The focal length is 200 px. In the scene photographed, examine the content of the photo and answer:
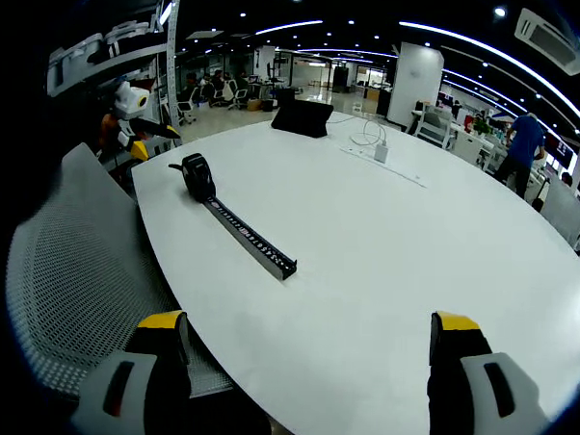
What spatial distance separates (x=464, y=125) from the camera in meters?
2.278

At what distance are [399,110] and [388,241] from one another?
570.9 cm

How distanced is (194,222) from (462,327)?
0.380 meters

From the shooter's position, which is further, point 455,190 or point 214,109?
point 214,109

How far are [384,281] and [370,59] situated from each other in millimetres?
6955

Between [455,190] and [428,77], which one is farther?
[428,77]

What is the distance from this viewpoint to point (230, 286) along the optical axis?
0.815ft

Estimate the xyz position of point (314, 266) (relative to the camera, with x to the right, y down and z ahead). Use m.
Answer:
(0.034, 0.068, 0.277)

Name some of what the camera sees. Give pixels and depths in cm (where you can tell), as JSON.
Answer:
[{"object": "mesh chair seat", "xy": [73, 291]}, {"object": "case", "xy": [195, 175], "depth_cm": 35.5}]

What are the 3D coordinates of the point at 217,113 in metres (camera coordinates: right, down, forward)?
(-1.740, -2.451, 4.162)

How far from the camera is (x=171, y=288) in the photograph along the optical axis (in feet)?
0.775

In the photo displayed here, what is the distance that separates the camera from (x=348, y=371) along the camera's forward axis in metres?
0.166

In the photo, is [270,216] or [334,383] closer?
[334,383]

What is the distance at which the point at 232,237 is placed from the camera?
31.6 centimetres

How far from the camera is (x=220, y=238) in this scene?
313 mm

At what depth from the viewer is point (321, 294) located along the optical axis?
0.796ft

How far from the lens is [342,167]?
1.695ft

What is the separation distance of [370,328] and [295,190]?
0.303 m
